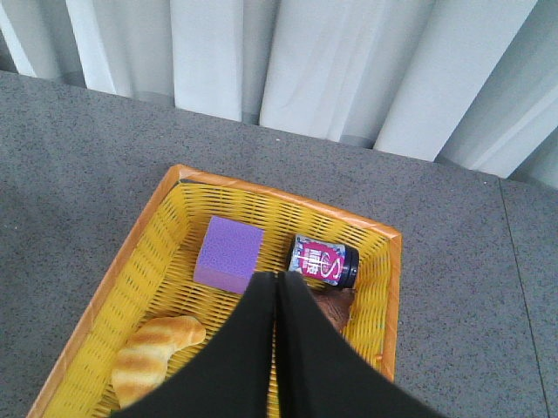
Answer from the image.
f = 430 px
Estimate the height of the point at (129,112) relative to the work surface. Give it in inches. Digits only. 0.0
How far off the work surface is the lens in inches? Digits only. 18.7
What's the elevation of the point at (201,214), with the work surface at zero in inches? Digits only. 1.0
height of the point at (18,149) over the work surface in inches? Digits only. 0.0
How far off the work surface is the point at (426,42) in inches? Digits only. 7.3
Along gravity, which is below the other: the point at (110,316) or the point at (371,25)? point at (110,316)
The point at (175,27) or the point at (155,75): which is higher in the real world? point at (175,27)
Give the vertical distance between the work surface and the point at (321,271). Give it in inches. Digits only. 1.6
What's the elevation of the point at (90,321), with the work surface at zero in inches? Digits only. 2.8
